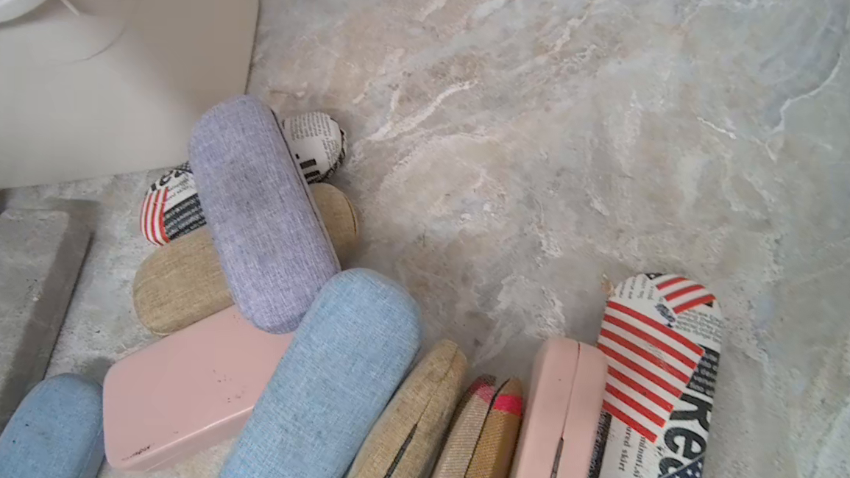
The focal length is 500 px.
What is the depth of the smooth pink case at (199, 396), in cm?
30.5
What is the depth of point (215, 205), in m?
0.298
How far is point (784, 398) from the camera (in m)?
0.268
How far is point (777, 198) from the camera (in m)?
0.305
